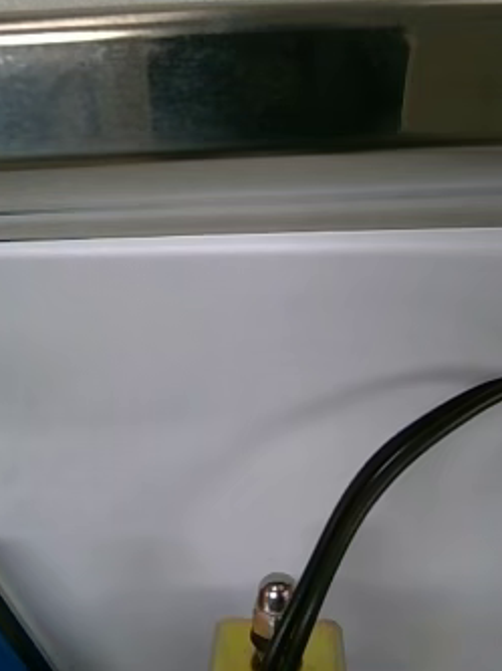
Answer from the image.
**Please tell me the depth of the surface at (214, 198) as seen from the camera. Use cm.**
Roughly 8.2 centimeters from the viewpoint.

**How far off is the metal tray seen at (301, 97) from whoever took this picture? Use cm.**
The camera is 6.7 centimeters from the metal tray seen at (301, 97).

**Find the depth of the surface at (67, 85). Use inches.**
It's 2.6 inches away.

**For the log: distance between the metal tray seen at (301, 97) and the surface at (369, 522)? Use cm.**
Straight line: 6.1 centimeters.

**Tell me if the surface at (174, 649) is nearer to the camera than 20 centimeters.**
yes

